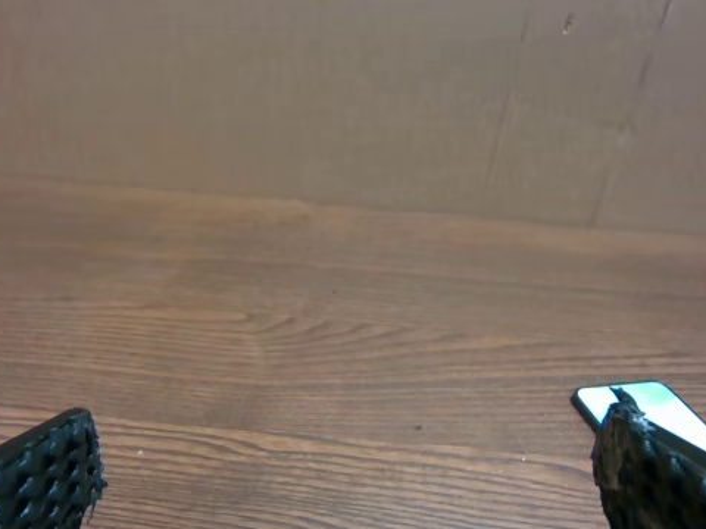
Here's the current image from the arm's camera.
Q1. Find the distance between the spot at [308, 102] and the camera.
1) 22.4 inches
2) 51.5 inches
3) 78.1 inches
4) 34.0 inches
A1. 1

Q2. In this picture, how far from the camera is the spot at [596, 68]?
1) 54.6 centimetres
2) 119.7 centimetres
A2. 1

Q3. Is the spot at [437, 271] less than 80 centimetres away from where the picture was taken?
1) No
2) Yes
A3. 2

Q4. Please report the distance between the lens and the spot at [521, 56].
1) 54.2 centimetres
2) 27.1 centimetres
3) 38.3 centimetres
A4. 1

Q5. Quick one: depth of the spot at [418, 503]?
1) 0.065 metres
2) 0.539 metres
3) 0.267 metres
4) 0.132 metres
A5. 3

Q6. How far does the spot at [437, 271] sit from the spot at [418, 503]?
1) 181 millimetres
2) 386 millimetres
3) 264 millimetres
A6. 3

